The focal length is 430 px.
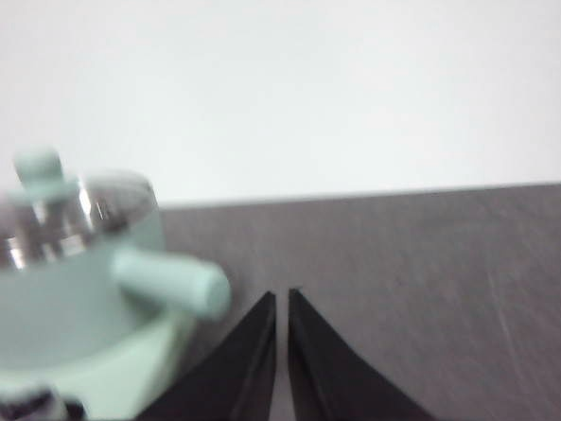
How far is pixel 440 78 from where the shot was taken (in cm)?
65.2

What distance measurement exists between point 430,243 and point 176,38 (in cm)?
49.0

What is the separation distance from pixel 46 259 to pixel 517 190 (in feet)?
2.186

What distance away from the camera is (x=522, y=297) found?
0.414 m

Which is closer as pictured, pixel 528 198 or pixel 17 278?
pixel 17 278

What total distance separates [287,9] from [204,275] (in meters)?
0.514

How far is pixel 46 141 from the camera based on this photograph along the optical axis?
29.60 inches

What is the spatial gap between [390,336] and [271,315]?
0.996 ft

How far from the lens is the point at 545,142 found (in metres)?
0.667

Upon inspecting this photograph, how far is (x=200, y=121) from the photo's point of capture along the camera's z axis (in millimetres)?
716

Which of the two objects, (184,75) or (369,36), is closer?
(369,36)

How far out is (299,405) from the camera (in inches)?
4.07

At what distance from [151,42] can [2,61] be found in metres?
0.260

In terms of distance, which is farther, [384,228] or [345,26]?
[345,26]

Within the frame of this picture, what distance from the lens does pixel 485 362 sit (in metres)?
0.339

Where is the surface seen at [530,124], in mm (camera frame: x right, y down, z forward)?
(385, -133, 659)

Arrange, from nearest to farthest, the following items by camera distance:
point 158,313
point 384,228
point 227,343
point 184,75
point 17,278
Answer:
point 227,343, point 17,278, point 158,313, point 384,228, point 184,75

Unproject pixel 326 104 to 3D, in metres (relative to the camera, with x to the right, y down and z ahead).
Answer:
(0.075, -0.171, 0.686)

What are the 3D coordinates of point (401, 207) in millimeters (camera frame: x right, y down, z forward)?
(187, -4, 659)

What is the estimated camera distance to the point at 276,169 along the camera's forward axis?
0.735 m

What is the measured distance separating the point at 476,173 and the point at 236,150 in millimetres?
397

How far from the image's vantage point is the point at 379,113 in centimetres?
68.1

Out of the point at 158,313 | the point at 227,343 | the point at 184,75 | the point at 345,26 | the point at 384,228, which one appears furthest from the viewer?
the point at 184,75
